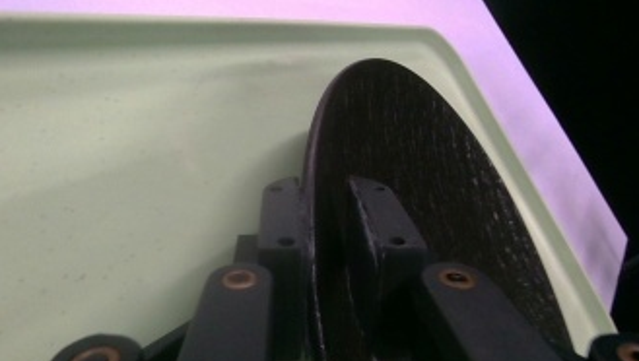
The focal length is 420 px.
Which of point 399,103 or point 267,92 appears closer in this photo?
point 267,92

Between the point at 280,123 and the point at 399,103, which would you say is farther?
the point at 399,103

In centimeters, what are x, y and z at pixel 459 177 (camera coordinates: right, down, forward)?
(6.8, -0.1, 21.2)

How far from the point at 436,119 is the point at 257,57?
0.095 m

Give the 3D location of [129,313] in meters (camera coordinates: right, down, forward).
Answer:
(-0.048, 0.034, 0.102)

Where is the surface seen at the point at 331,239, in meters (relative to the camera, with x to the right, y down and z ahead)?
(0.003, 0.014, 0.101)

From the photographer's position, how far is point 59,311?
9.1cm

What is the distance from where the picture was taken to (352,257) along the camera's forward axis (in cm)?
9.5

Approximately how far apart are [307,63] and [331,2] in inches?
2.88

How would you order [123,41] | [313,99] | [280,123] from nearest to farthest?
[123,41]
[280,123]
[313,99]

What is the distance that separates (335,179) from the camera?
0.449 ft

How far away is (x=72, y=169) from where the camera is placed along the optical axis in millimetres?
106

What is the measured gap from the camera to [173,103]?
13.7 cm

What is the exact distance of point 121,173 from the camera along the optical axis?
11.5 cm

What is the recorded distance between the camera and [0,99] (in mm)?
99

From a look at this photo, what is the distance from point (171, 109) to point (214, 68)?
0.095 feet

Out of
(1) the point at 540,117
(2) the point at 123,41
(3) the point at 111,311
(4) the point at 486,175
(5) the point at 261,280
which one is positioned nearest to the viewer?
(5) the point at 261,280

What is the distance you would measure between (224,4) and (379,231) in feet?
0.474

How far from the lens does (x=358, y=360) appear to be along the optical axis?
0.090 m

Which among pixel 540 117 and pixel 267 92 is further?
pixel 540 117

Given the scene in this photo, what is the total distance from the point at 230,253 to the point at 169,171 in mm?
32

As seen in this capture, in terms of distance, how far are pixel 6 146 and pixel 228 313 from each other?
0.255 ft

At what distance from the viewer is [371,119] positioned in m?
0.185
